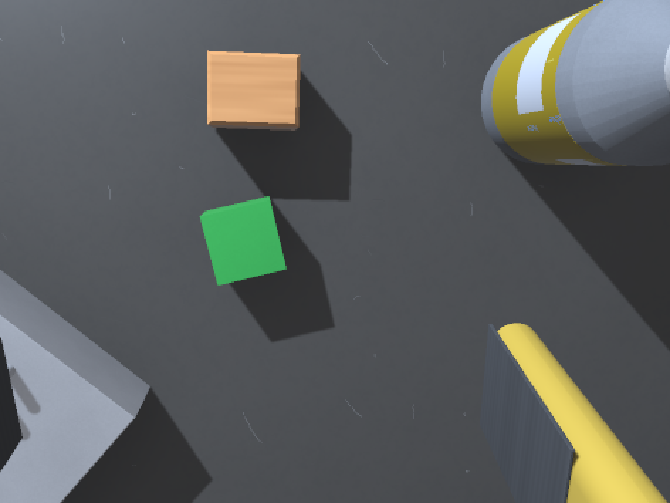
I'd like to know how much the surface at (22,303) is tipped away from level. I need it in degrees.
90 deg
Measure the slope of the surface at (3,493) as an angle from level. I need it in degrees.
0 deg
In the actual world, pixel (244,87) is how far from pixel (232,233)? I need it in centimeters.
5.9 cm
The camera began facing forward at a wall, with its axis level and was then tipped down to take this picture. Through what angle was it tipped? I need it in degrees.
80 deg
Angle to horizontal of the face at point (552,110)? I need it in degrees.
90 deg
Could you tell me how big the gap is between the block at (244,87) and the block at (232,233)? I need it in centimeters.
2.9 cm
